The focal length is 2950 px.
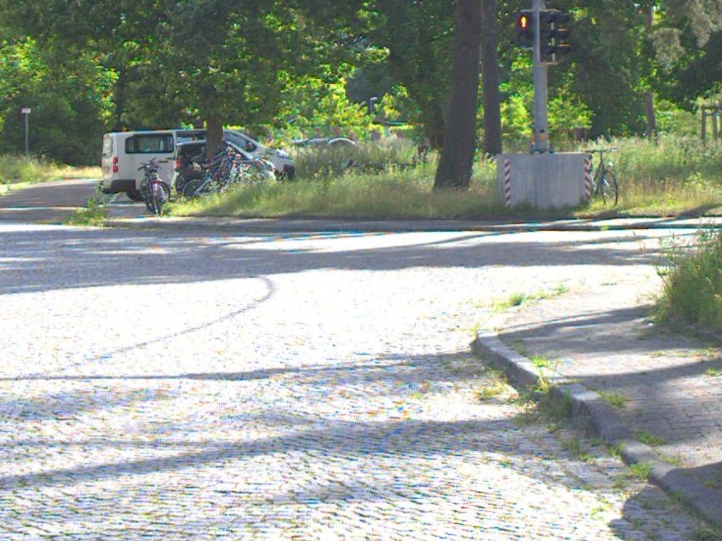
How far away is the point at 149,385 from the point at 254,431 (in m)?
2.73

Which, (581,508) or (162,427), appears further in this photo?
(162,427)

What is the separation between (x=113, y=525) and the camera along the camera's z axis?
1142cm

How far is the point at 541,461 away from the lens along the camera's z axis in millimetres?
14036

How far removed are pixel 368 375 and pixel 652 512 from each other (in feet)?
21.7

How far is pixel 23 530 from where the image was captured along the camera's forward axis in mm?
11314

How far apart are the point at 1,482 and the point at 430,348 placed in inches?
338

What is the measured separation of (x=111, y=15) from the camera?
6853 centimetres

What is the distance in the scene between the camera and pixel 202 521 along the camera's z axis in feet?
37.8

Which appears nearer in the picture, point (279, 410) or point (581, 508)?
point (581, 508)

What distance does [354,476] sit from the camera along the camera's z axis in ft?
42.8

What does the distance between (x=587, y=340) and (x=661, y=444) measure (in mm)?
6057

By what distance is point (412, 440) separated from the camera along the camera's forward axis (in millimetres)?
14670

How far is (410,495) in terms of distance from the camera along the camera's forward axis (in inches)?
486

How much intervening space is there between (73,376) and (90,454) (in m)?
4.51

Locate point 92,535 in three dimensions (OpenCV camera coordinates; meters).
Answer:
(-1.01, 1.00, 11.12)

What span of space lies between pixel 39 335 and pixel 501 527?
1141 cm

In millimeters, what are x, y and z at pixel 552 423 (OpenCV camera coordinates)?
(1018, 814, 15853)

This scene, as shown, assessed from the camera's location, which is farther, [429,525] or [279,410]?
[279,410]

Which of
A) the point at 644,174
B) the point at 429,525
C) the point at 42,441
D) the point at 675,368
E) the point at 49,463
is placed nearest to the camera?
the point at 429,525

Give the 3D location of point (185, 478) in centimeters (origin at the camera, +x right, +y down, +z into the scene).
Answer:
(-77, 91, 1296)

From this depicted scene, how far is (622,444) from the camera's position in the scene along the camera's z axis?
14.8m

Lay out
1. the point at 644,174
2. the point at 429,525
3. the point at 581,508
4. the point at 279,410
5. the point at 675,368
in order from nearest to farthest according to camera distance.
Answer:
the point at 429,525, the point at 581,508, the point at 279,410, the point at 675,368, the point at 644,174
